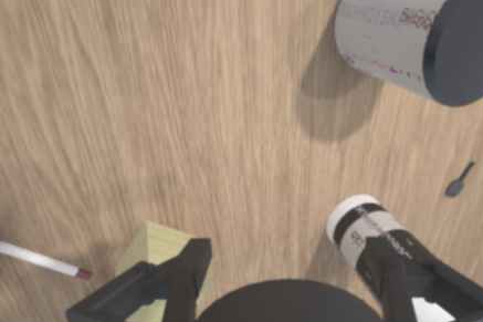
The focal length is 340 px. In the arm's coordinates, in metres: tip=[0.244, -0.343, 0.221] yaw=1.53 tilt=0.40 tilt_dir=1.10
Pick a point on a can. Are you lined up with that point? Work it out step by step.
Can: pixel (436, 29)
Spot straight below the gripper: (217, 121)
Offset right in the image ~ 0.101 m
Offset up in the image ~ 0.074 m
Image right, in the arm's axes = (cos(yaw), sin(yaw)) = (cos(1.53), sin(1.53)) = (0.041, 0.999)
Image up, in the arm's axes = (-sin(yaw), cos(yaw)) = (-0.999, 0.041)
Move = offset right * image right + offset up * image up = 0.101 * (0.041, 0.999) + 0.074 * (-0.999, 0.041) = (-0.070, 0.104) m
Target = tip + move = (0.244, -0.343) + (-0.070, 0.104) = (0.174, -0.239) m
Distance to move = sqrt((-0.070)**2 + 0.104**2) = 0.125 m
Lined up (within 0.02 m)? 0.125 >= 0.02, so no
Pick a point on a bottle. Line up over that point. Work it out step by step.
Bottle: pixel (375, 221)
Spot straight below the gripper: (217, 121)
Offset right in the image ~ 0.133 m
Offset up in the image ~ -0.109 m
Image right, in the arm's axes = (cos(yaw), sin(yaw)) = (cos(1.53), sin(1.53)) = (0.041, 0.999)
Image up, in the arm's axes = (-sin(yaw), cos(yaw)) = (-0.999, 0.041)
Move = offset right * image right + offset up * image up = 0.133 * (0.041, 0.999) + (-0.109) * (-0.999, 0.041) = (0.114, 0.128) m
Target = tip + move = (0.244, -0.343) + (0.114, 0.128) = (0.358, -0.215) m
Distance to move = sqrt(0.114**2 + 0.128**2) = 0.171 m
Already lined up (within 0.02 m)? 0.171 >= 0.02, so no
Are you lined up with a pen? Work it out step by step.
Pen: pixel (44, 260)
Spot straight below the gripper: (217, 121)
Offset right in the image ~ -0.150 m
Offset up in the image ~ -0.092 m
Image right, in the arm's axes = (cos(yaw), sin(yaw)) = (cos(1.53), sin(1.53)) = (0.041, 0.999)
Image up, in the arm's axes = (-sin(yaw), cos(yaw)) = (-0.999, 0.041)
Move = offset right * image right + offset up * image up = -0.150 * (0.041, 0.999) + (-0.092) * (-0.999, 0.041) = (0.086, -0.154) m
Target = tip + move = (0.244, -0.343) + (0.086, -0.154) = (0.330, -0.497) m
Distance to move = sqrt(0.086**2 + (-0.154)**2) = 0.176 m
Lined up (within 0.02 m)? 0.176 >= 0.02, so no
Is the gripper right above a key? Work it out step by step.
Key: pixel (459, 183)
Spot straight below the gripper: (217, 121)
Offset right in the image ~ 0.283 m
Offset up in the image ~ -0.125 m
Image right, in the arm's axes = (cos(yaw), sin(yaw)) = (cos(1.53), sin(1.53)) = (0.041, 0.999)
Image up, in the arm's axes = (-sin(yaw), cos(yaw)) = (-0.999, 0.041)
Move = offset right * image right + offset up * image up = 0.283 * (0.041, 0.999) + (-0.125) * (-0.999, 0.041) = (0.136, 0.278) m
Target = tip + move = (0.244, -0.343) + (0.136, 0.278) = (0.380, -0.065) m
Distance to move = sqrt(0.136**2 + 0.278**2) = 0.309 m
Lined up (within 0.02 m)? 0.309 >= 0.02, so no
